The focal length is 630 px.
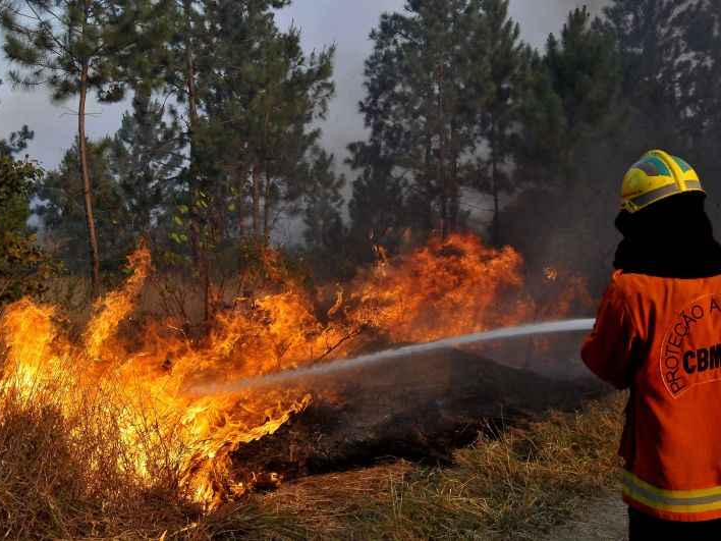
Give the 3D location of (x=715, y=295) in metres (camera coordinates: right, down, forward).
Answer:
(1.16, 0.08, 2.01)

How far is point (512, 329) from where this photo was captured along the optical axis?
1389cm

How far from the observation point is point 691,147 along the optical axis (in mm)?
24559

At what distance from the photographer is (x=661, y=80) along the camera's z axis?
27.1m

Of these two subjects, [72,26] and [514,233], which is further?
[514,233]

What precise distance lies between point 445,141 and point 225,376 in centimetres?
1814

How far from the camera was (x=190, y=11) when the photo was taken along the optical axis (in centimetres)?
1842

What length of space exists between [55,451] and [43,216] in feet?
94.4

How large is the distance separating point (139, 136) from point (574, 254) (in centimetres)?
1807

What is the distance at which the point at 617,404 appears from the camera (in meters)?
6.54

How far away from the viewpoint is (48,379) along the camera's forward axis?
4413mm

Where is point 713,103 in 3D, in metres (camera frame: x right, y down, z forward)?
(14.96, -7.08, 26.12)

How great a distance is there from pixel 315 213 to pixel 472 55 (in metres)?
10.0

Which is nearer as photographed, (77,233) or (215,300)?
(215,300)

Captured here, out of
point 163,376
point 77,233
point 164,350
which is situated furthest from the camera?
point 77,233

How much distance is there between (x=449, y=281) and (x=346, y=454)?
1003 centimetres

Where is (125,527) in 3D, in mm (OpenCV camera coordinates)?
(-1390, 1521, 3753)

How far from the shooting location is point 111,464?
406 cm

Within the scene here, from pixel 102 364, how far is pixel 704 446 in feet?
17.9

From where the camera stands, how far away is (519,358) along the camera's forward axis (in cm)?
1263

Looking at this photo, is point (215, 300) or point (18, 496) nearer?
point (18, 496)

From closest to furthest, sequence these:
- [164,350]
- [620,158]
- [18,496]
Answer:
[18,496]
[164,350]
[620,158]

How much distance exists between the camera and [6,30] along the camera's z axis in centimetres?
1038
